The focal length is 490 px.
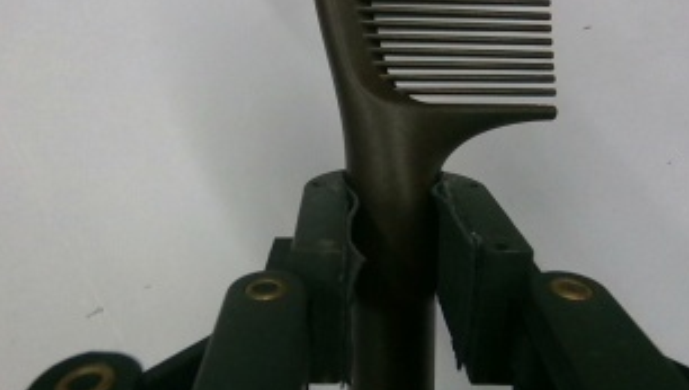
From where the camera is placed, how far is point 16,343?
16.8cm

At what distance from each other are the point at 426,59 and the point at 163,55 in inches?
5.57

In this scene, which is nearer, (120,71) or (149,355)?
(149,355)

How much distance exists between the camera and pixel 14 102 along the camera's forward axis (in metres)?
0.193

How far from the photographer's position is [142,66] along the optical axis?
0.197 m

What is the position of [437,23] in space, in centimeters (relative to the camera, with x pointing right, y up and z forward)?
(1.8, 3.3, 9.2)

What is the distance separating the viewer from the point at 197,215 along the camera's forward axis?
0.590 feet

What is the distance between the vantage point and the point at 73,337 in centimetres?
16.8

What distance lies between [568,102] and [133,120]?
0.170 meters

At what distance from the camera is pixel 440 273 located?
93 mm

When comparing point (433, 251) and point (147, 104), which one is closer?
point (433, 251)

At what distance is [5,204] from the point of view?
18.2cm

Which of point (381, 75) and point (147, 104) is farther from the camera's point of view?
point (147, 104)

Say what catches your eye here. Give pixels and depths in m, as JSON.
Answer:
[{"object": "comb", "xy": [437, 25], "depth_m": 0.092}]

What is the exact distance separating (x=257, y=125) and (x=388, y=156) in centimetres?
10.7

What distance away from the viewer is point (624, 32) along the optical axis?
0.649 ft

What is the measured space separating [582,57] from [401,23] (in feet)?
0.441

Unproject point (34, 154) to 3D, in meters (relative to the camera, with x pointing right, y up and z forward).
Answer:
(-0.119, 0.016, 0.187)
